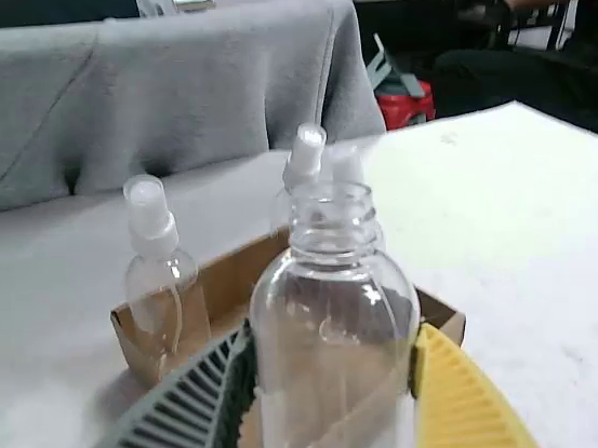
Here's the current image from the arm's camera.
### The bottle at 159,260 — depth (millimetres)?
~256 mm.

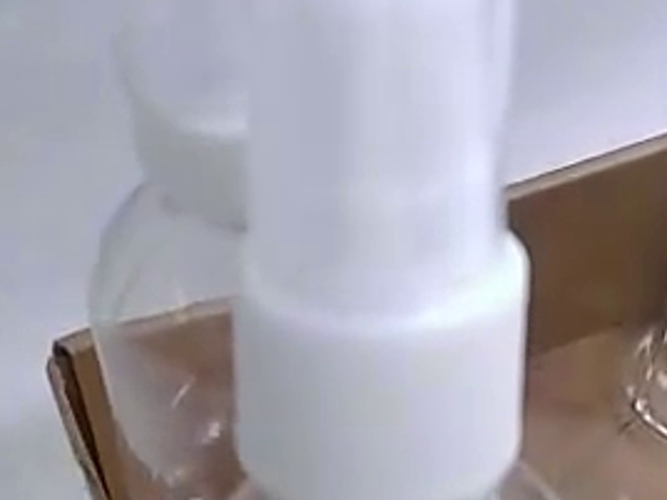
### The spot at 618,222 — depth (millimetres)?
~214 mm.

